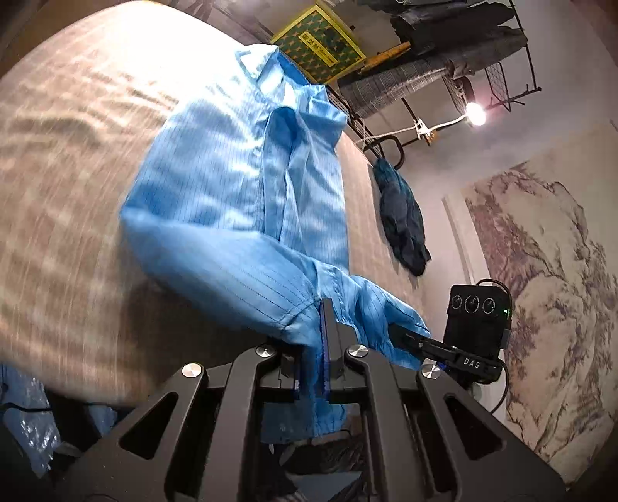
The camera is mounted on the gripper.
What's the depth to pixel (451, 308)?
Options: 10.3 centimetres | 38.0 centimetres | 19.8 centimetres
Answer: 19.8 centimetres
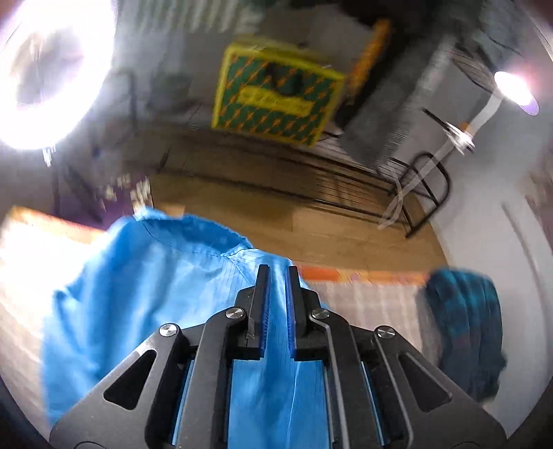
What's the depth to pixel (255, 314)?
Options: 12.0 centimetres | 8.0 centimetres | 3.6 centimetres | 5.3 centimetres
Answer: 8.0 centimetres
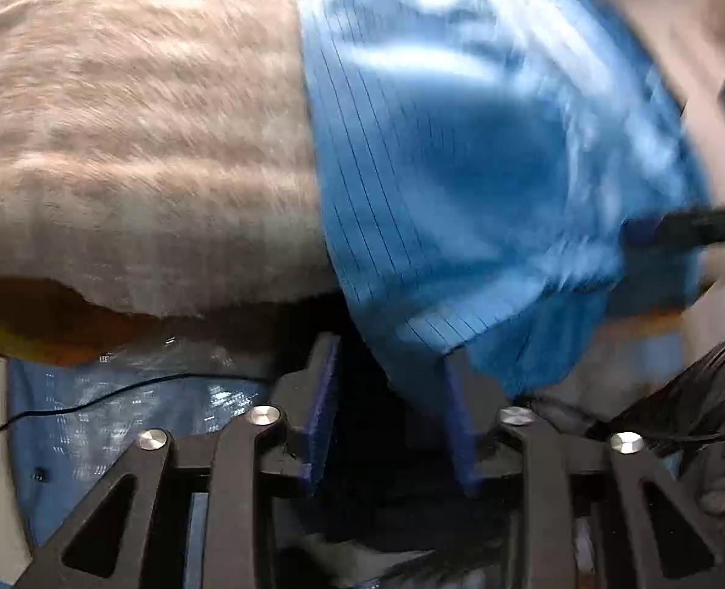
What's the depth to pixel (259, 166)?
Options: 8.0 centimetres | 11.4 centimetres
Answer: 11.4 centimetres
